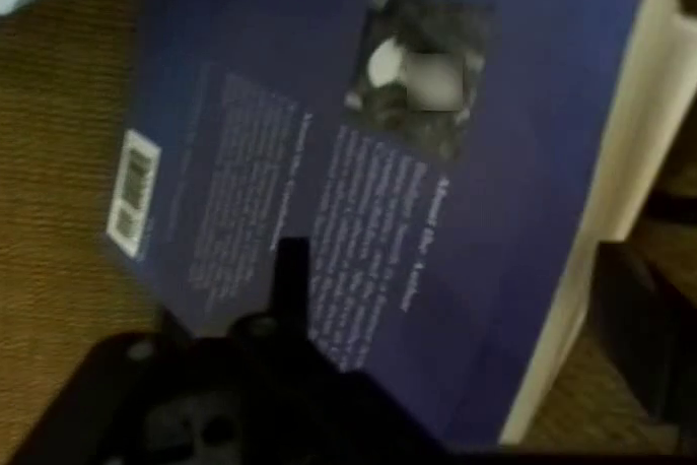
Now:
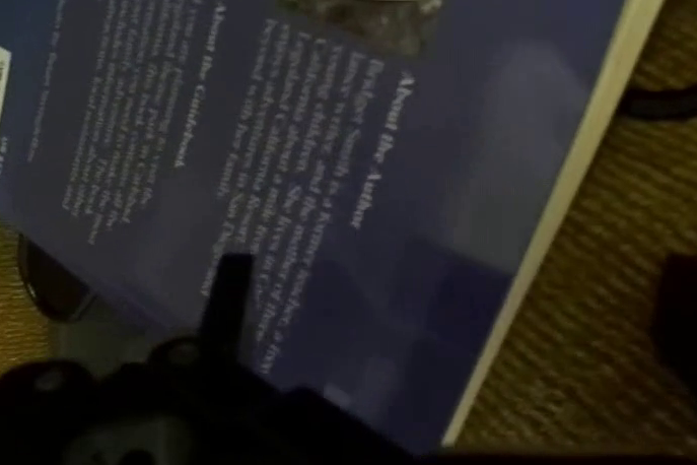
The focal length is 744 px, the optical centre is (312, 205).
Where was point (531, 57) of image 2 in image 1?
[553, 163]
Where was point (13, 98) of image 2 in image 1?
[159, 187]
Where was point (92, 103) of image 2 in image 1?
[213, 192]
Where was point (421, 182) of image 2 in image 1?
[459, 272]
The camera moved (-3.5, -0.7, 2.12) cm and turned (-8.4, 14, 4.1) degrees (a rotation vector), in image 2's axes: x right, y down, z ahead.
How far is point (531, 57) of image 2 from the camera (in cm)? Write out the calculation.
Same point in image 1: (553, 163)
Lens distortion: small
With the camera's turn undone = (553, 163) rotated by (8.4, -14, -4.1) degrees = (359, 46)
Parallax in x = 359 - 531 = -172 px
Pixels from centre = 359 - 312 = 47 px
Depth = (focal length * move right - pixels from centre * move ahead) / parallax = (744 * (-3.5) - 47 * 2.12) / (-172) = (-2604 - 99.64) / (-172) = -2703.64 / (-172) = 15.7 cm
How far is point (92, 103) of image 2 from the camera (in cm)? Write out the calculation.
Same point in image 1: (213, 192)
Lens distortion: small
With the camera's turn undone = (213, 192) rotated by (8.4, -14, -4.1) degrees = (10, 91)
Parallax in x = 10 - 92 = -82 px
Pixels from centre = 10 - 312 = -302 px
Depth = (focal length * move right - pixels from centre * move ahead) / parallax = (744 * (-3.5) - (-302) * 2.12) / (-82) = (-2604 - (-640.24)) / (-82) = -1963.76 / (-82) = 23.9 cm
